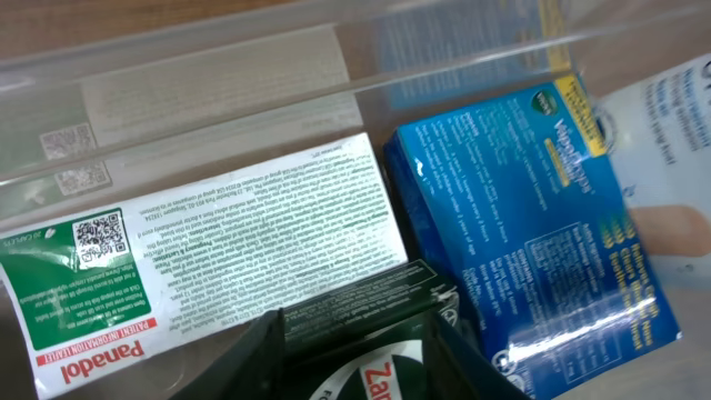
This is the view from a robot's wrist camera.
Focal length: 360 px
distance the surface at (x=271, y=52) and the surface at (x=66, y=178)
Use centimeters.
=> 9.6 centimeters
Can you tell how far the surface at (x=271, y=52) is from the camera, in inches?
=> 6.2 inches
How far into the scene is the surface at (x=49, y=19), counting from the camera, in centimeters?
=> 14.3 centimeters
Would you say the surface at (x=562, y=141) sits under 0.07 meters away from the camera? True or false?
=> false
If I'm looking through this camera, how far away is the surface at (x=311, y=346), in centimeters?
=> 9.4 centimeters
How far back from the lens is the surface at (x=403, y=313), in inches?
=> 4.1 inches
